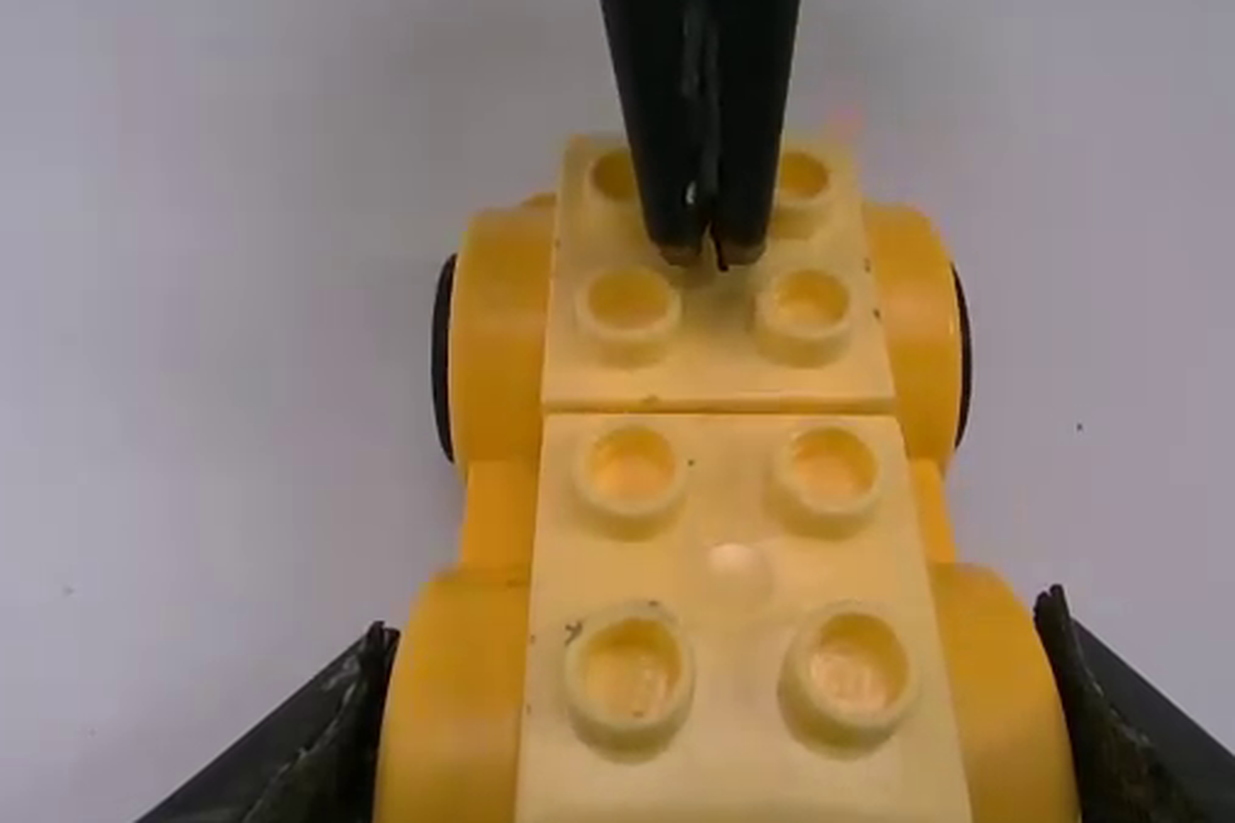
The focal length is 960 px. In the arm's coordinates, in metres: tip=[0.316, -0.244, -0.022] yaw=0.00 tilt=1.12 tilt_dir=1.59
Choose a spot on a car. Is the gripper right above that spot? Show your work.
Car: pixel (734, 551)
Spot straight below the gripper: (688, 682)
Error right in the image ≈ 0.005 m
Error up in the image ≈ 0.002 m
Image right, in the arm's axes = (cos(yaw), sin(yaw)) = (cos(0.00), sin(0.00)) = (1.000, 0.000)
Image up, in the arm's axes = (-sin(yaw), cos(yaw)) = (0.000, 1.000)
Move = error right · image right + error up · image up = 0.005 · (1.000, 0.000) + 0.002 · (0.000, 1.000) = (0.005, 0.002) m
New position = tip + move = (0.316, -0.244) + (0.005, 0.002) = (0.321, -0.242) m
Length of the move = √(0.005² + 0.002²) = 0.005 m
Lined up (within 0.02 m)? 0.005 < 0.02, so yes
